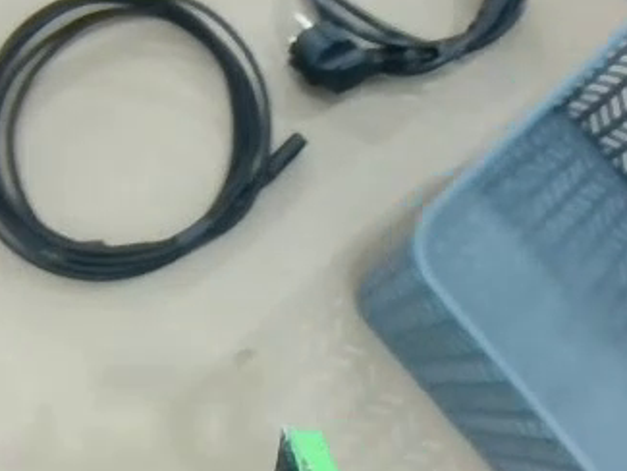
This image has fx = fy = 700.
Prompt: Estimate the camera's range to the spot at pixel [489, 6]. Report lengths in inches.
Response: 16.3 in

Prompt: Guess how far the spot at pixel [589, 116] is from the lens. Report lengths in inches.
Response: 16.9 in

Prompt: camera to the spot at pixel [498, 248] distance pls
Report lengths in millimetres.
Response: 408 mm

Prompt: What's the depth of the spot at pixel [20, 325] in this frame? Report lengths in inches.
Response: 14.0 in

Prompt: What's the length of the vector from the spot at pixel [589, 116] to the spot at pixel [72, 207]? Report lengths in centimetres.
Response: 32.5 cm

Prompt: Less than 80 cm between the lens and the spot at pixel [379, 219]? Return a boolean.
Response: true

